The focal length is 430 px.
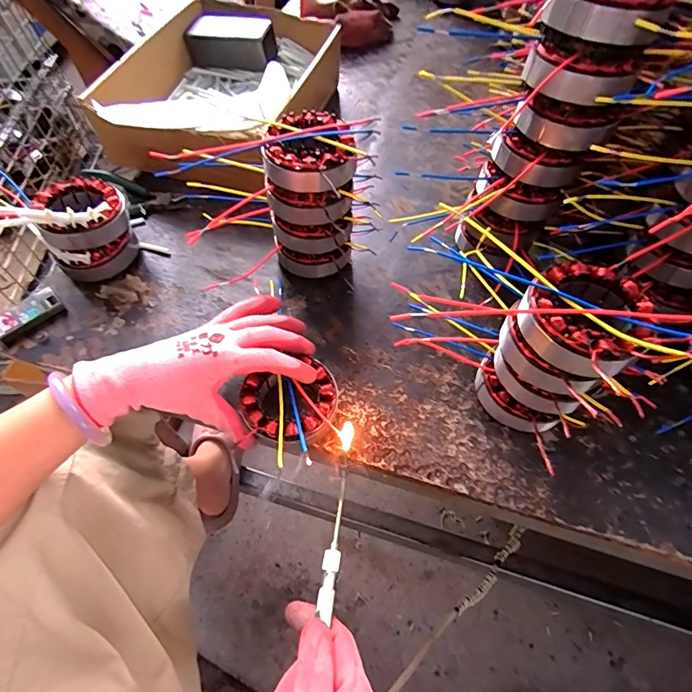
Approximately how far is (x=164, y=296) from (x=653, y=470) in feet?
1.706

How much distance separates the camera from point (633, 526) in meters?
0.363

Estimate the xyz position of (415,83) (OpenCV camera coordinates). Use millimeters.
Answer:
(119, -445, 726)

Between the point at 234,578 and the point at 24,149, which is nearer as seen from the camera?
the point at 234,578

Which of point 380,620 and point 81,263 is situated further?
point 380,620

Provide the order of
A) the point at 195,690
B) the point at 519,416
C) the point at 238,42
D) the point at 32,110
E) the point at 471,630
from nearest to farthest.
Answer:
the point at 519,416 → the point at 195,690 → the point at 238,42 → the point at 471,630 → the point at 32,110

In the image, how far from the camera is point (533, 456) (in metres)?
0.393

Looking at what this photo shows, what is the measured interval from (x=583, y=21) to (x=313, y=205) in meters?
0.248

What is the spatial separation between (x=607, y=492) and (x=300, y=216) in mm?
378

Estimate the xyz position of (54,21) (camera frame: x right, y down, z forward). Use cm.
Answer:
(-68.7, -76.5, 100.7)

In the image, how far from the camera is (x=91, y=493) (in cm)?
38.2

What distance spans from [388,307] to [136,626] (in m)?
0.392

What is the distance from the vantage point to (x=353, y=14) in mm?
739

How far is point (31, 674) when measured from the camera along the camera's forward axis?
322mm

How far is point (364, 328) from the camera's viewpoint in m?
0.467

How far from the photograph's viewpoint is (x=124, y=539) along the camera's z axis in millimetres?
405

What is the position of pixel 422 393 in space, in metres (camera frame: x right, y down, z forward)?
(0.076, 0.048, 0.427)

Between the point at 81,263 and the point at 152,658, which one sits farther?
the point at 81,263

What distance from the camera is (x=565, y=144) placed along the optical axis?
0.380m

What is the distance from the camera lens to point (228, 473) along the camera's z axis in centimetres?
72.2

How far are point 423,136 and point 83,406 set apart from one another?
0.577 meters

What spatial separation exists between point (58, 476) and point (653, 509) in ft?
1.658

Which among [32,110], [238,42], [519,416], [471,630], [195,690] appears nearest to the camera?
[519,416]
